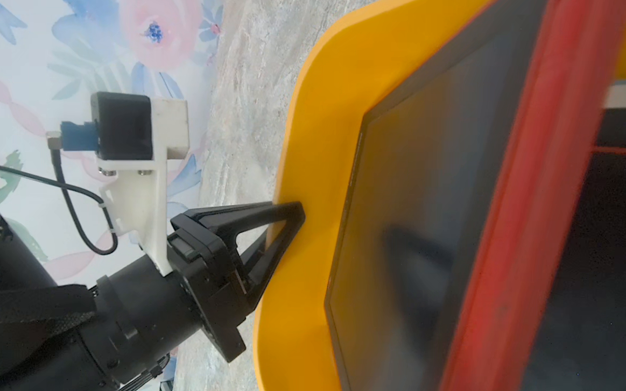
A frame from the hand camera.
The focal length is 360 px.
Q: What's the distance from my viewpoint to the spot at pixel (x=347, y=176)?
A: 0.294 m
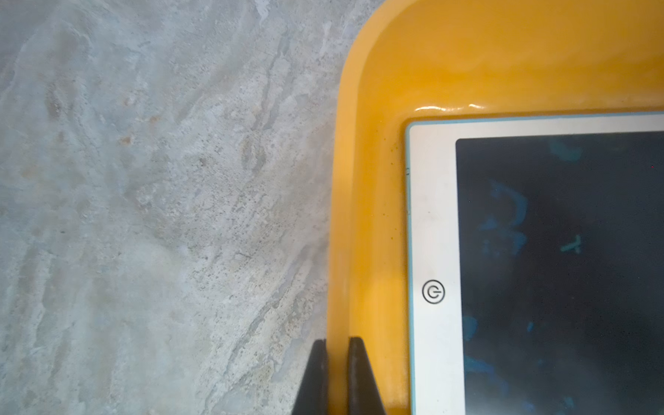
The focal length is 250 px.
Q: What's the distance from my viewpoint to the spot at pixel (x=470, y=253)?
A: 0.137 m
